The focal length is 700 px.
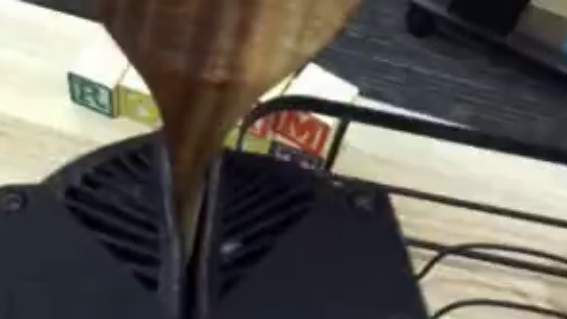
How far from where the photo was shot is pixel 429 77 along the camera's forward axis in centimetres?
165.3

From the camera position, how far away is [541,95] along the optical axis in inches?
66.25

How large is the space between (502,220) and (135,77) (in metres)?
0.215

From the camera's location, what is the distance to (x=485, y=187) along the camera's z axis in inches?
16.44

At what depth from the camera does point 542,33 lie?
1668mm

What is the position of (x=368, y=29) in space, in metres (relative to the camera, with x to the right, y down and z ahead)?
(0.199, -0.311, 1.700)

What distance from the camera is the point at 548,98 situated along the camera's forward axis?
1.680 m

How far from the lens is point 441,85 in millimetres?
1644

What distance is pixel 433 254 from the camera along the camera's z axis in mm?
390

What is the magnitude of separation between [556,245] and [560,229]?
0.010 metres

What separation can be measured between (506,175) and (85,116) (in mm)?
243

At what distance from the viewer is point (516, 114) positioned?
163.8cm

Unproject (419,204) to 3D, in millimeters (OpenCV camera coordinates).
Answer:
(73, 24, 404)

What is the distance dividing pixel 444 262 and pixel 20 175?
230mm

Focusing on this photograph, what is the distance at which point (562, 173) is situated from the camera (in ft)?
1.418

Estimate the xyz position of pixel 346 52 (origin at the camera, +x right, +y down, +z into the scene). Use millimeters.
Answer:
(144, -249, 1652)
